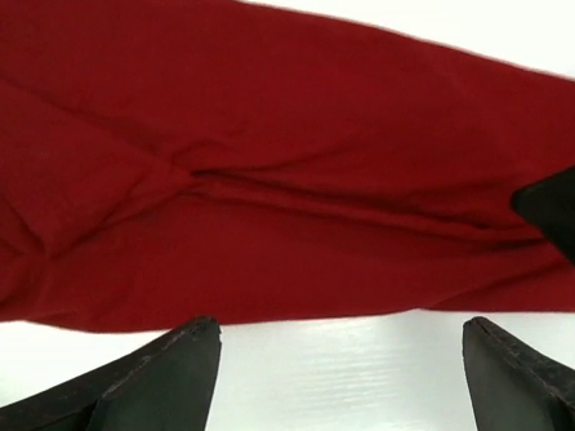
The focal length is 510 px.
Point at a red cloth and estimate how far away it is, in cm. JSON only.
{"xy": [170, 155], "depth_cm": 32.5}
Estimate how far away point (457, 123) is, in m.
0.392
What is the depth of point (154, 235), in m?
0.322
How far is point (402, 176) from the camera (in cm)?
37.4
